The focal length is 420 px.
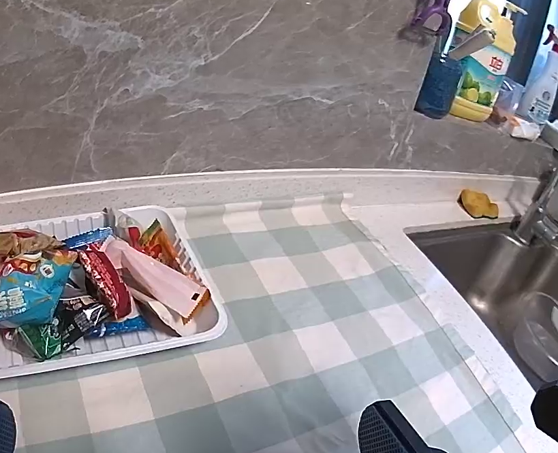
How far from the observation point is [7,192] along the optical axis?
387mm

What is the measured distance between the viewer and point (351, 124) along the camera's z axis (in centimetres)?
58.9

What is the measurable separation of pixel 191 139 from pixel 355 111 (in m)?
0.242

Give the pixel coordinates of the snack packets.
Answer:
[55, 291]

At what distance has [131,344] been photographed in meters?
0.347

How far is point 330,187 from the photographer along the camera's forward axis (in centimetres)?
62.2

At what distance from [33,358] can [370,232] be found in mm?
482

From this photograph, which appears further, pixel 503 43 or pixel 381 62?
pixel 503 43

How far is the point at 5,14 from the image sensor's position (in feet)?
0.939

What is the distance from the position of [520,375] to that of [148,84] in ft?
1.850

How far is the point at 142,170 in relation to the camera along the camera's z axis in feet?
1.533

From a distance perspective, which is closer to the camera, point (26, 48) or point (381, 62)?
point (26, 48)

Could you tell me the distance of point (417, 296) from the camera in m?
0.519

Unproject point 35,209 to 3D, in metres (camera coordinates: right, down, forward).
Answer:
(-0.262, -0.026, 0.402)

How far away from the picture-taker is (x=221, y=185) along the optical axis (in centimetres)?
52.0

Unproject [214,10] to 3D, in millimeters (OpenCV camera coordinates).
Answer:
(-55, -228, 396)

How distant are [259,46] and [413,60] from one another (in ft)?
0.850
